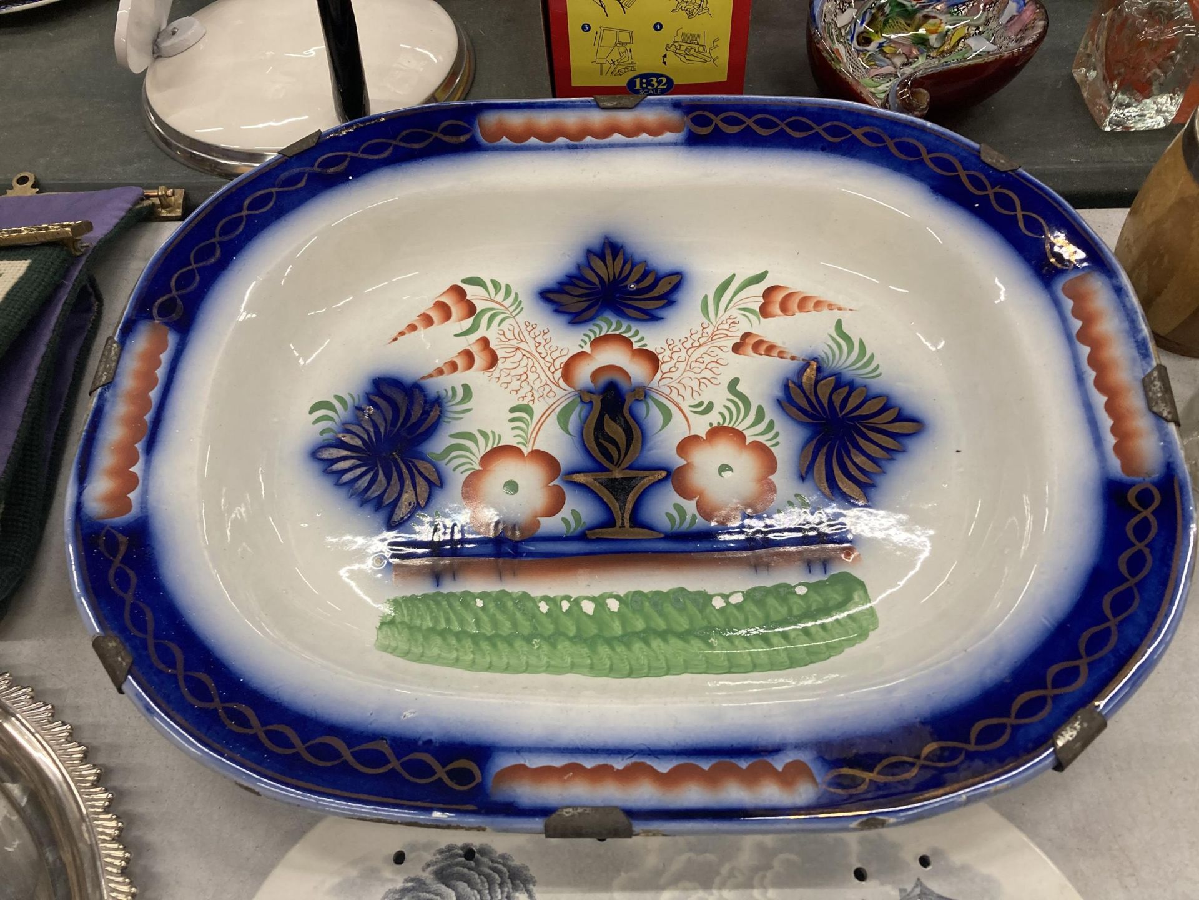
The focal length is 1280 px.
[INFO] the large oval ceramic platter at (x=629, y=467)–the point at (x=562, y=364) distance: 2.3 inches
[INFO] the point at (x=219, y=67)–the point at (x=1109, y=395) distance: 17.2 inches
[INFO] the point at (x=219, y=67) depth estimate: 24.5 inches
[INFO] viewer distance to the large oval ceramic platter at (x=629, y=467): 20.1 inches
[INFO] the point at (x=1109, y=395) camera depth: 17.8 inches
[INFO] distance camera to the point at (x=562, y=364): 21.1 inches
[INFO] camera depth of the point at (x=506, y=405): 20.8 inches
